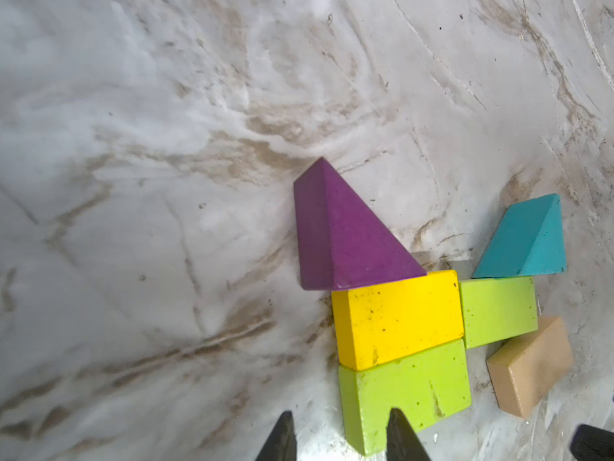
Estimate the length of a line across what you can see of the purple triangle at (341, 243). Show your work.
True size ≈ 3.7 cm
Edges: (301, 280), (374, 214)
Apparent size = sqrt((374 - 301)^2 + (280 - 214)^2) = 98 px
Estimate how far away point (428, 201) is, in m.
0.158
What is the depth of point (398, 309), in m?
0.123
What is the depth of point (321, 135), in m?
0.130
